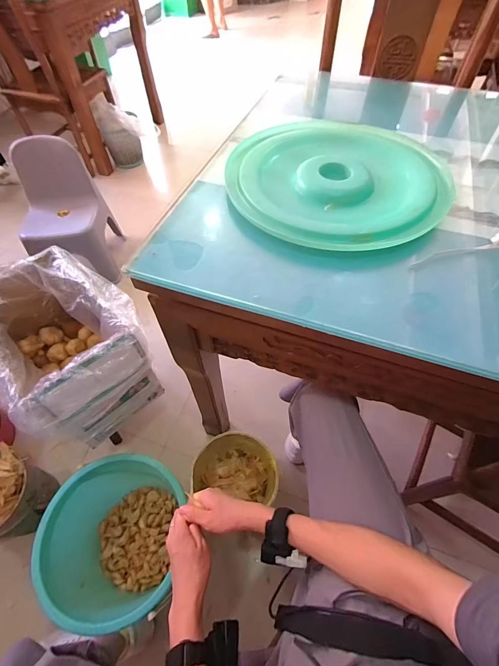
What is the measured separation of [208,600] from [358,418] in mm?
675

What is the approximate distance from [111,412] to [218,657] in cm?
51.5

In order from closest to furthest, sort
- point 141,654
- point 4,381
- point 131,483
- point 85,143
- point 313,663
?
point 313,663, point 4,381, point 141,654, point 131,483, point 85,143

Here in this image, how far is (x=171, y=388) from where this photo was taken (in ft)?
3.81

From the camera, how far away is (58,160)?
1249 millimetres

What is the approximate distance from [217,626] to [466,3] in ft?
8.01

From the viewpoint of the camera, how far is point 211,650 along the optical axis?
0.41 m

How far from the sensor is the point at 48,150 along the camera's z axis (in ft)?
4.01

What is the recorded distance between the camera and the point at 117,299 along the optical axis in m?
0.76

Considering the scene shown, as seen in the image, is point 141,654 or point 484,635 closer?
point 484,635

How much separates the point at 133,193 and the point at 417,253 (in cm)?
205.3

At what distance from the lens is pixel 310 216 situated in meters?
0.49

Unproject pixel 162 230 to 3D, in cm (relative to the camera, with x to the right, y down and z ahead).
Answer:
(-13.3, -15.7, 49.0)

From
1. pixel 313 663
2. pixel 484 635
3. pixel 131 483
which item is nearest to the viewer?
pixel 484 635

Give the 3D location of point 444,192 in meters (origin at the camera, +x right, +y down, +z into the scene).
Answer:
(0.304, -0.219, 0.498)

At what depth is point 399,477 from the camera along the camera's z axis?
1054 millimetres

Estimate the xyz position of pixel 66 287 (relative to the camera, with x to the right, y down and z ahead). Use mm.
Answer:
(-436, -109, 762)

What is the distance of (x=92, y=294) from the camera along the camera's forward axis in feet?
2.43

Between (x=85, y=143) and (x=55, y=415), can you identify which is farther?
(x=85, y=143)

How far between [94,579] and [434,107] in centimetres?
147.3

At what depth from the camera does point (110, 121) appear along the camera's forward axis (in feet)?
5.99

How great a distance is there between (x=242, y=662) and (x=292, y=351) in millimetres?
474

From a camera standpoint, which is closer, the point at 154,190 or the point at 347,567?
the point at 347,567
